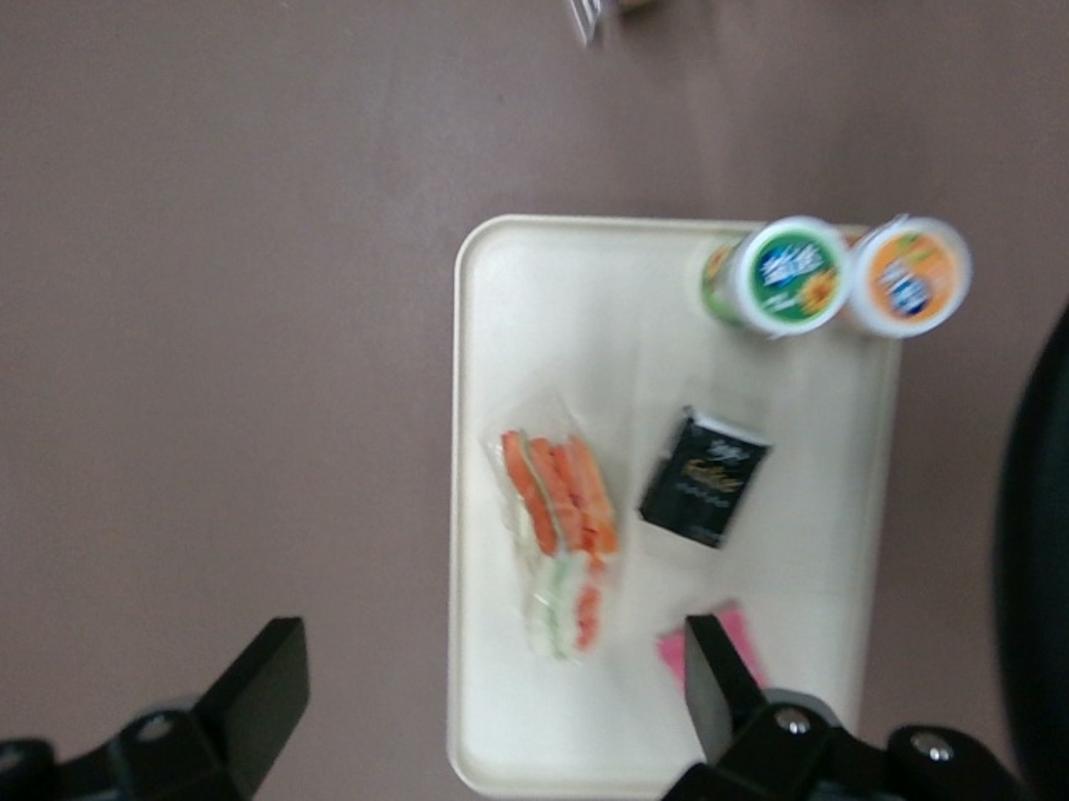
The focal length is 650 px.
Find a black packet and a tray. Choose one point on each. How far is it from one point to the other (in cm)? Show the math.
Black packet: at (710, 458), depth: about 37.1 cm
Tray: at (577, 307), depth: about 38.6 cm
Gap in the image plane: about 11.7 cm
Depth gap = 38.6 - 37.1 = 1.5 cm
Distance = sqrt(gap in the image plane^2 + depth gap^2) = sqrt(11.7^2 + 1.5^2) = 11.8 cm
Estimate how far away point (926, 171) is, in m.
0.38
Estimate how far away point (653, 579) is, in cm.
41.3
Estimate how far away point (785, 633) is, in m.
0.42
